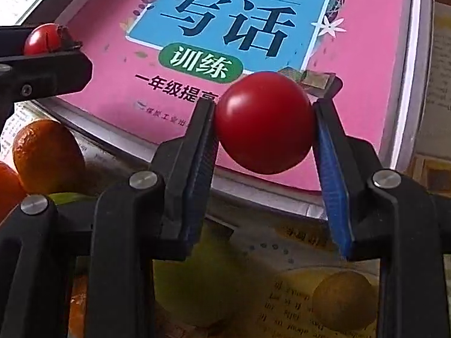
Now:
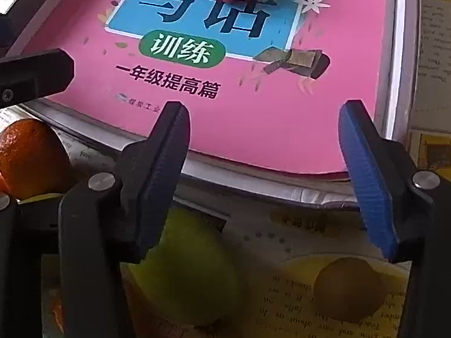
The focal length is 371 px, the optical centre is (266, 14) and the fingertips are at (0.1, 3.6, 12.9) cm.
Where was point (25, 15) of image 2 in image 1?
[47, 18]
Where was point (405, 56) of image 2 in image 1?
[415, 84]
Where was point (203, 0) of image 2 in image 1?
[224, 16]
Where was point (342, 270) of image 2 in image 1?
[341, 282]
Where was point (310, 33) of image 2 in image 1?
[325, 56]
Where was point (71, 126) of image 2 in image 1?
[88, 129]
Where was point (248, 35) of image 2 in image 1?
[266, 54]
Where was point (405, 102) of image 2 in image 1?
[412, 128]
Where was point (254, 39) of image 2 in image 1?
[271, 58]
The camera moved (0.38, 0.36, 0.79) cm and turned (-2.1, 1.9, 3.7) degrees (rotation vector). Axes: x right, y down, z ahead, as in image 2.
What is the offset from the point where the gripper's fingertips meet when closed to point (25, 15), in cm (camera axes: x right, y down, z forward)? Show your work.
Match in image 1: (47, 18)
Lens distortion: too large to triangulate
Depth by eye: about 20.2 cm
Right of the camera: about -15.6 cm
Down from the camera: about 0.1 cm
Offset = (right, down, depth) - fingertips = (-15.6, 0.1, 20.2) - (0.1, 3.6, 12.9) = (-15.7, -3.5, 7.3) cm
Would the fingertips close on that exact spot? no
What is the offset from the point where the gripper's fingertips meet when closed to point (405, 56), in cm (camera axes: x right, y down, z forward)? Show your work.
Match in image 1: (415, 84)
Lens distortion: too large to triangulate
Depth by eye: about 15.3 cm
Right of the camera: about 6.1 cm
Down from the camera: about 1.9 cm
Offset = (right, down, depth) - fingertips = (6.1, 1.9, 15.3) - (0.1, 3.6, 12.9) = (6.0, -1.7, 2.4) cm
Would the fingertips close on that exact spot? no
